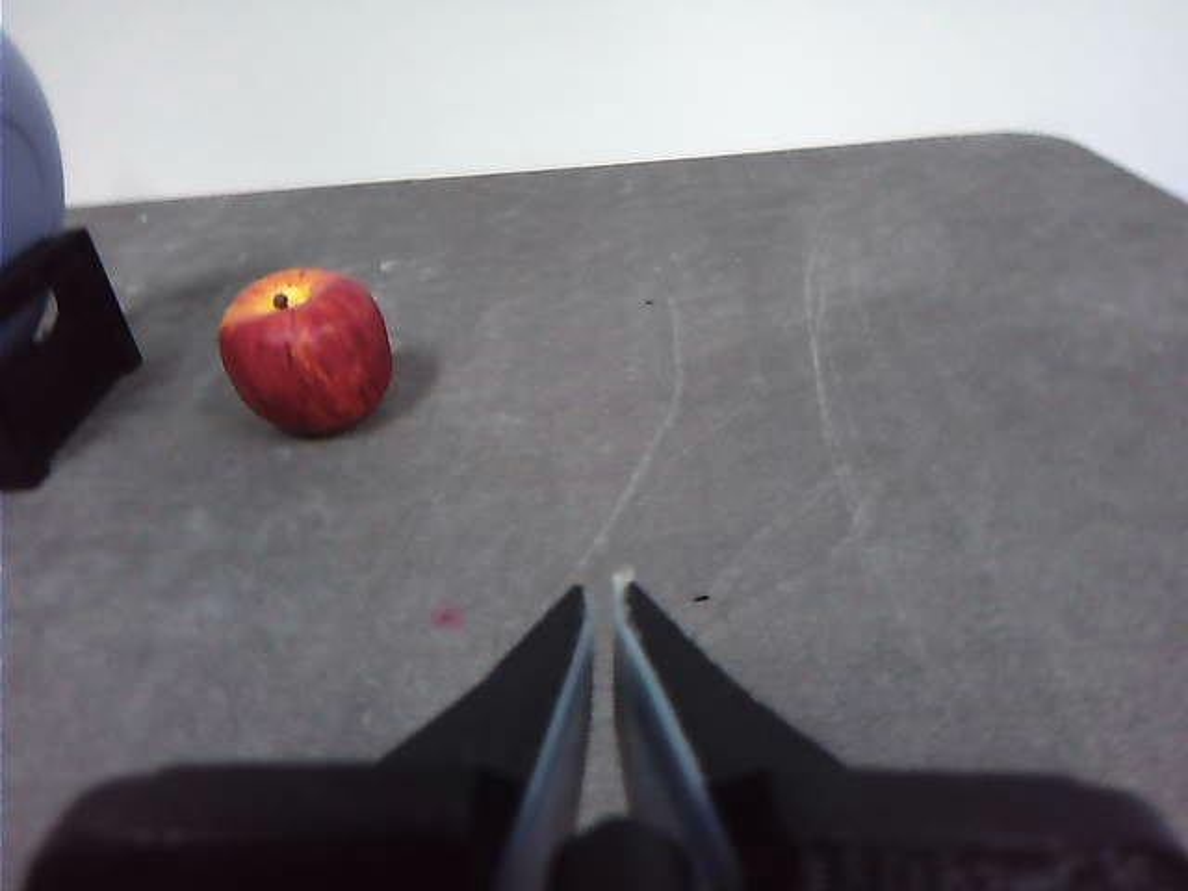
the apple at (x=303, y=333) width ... 71 mm
